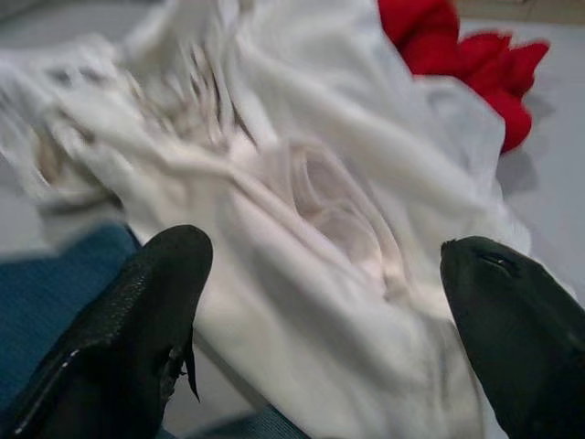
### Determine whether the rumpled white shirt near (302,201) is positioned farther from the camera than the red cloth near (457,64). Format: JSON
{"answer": false}

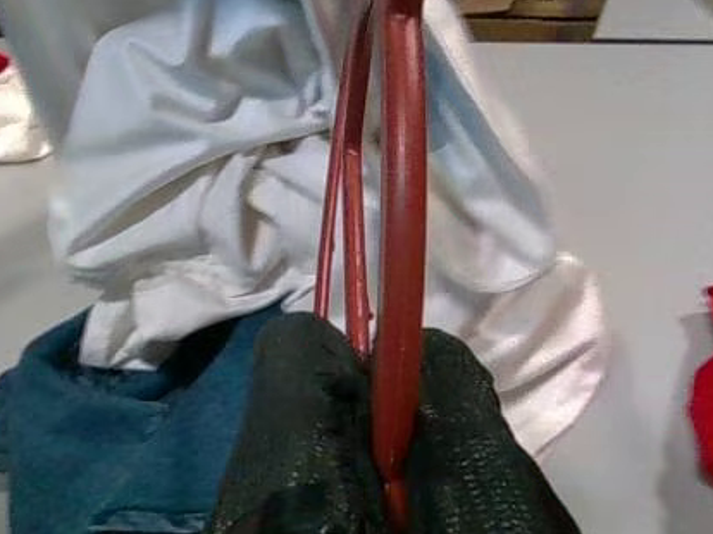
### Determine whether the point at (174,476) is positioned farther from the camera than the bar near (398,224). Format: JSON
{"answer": true}

